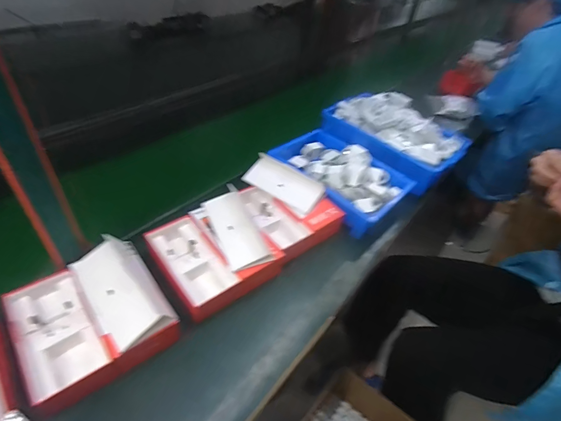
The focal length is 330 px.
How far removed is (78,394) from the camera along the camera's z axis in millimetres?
416

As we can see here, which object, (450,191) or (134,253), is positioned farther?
(450,191)

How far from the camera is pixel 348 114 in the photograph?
0.943 metres

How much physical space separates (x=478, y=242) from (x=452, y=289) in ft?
2.935

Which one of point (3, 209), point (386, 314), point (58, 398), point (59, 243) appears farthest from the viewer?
point (386, 314)

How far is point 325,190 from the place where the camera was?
69.3 centimetres

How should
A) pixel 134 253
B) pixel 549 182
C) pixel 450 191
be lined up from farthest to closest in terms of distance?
pixel 450 191 → pixel 549 182 → pixel 134 253

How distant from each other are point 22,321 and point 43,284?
0.195 feet

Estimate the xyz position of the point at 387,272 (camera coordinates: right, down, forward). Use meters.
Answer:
(0.380, 0.220, 1.160)

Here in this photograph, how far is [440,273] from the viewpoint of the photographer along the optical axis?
108.0 cm

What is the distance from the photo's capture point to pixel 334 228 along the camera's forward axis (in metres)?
0.692

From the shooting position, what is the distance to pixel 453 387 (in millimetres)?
979

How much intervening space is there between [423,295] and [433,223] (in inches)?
36.70

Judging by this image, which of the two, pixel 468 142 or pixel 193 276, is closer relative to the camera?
pixel 193 276

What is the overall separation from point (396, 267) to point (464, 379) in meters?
0.379

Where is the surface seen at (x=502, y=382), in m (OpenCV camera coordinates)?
(0.614, 0.476, 0.901)

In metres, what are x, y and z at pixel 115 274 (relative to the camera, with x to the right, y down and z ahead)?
(-0.242, 0.094, 0.477)

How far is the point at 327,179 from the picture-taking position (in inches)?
29.89

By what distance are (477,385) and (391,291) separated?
1.157 ft

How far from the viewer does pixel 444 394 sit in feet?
3.248

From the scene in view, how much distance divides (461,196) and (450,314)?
3.266 ft

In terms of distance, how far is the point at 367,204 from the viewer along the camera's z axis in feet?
2.336

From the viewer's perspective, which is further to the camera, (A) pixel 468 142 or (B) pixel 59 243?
(A) pixel 468 142
